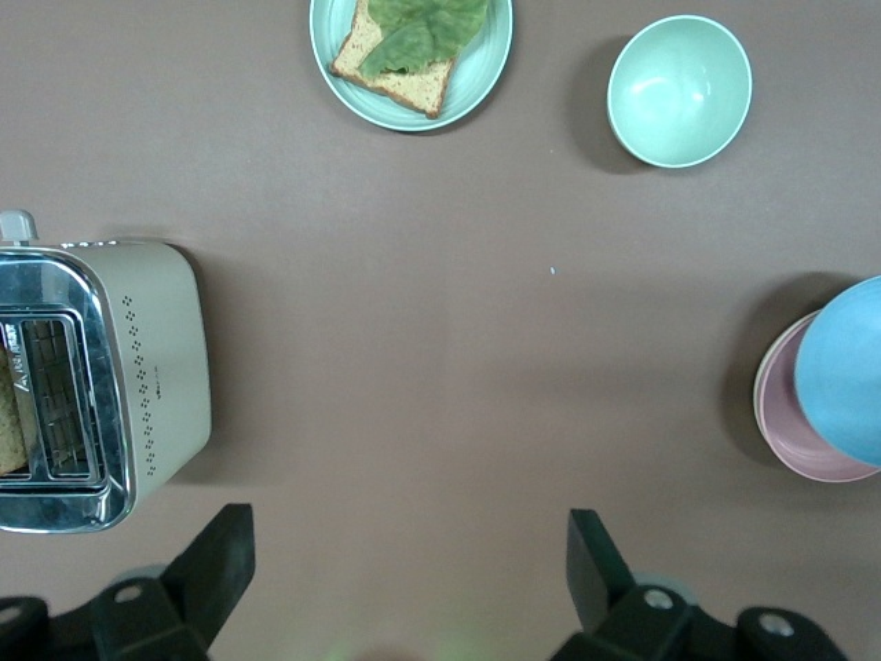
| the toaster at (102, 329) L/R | left |
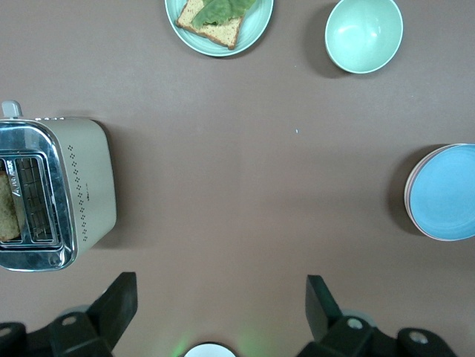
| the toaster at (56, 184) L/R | left |
